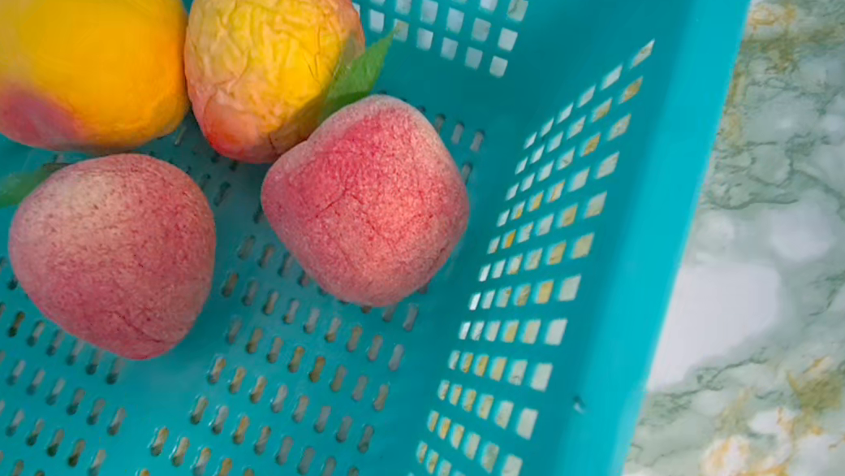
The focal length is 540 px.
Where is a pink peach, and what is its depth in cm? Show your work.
Location: (111, 255)
Edge pixels: (76, 336), (154, 158)
Size in pixels = sqrt((154 - 76)**2 + (336 - 158)**2) = 194 px
Actual size ~ 6.1 cm
Distance = focal length * actual size / size in pixels = 540 * 6.1 / 194 = 17.0 cm
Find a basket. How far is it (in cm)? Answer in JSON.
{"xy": [674, 47], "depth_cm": 13.4}
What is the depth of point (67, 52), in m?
0.178
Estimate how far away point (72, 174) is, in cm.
17.6
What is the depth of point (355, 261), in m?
0.170
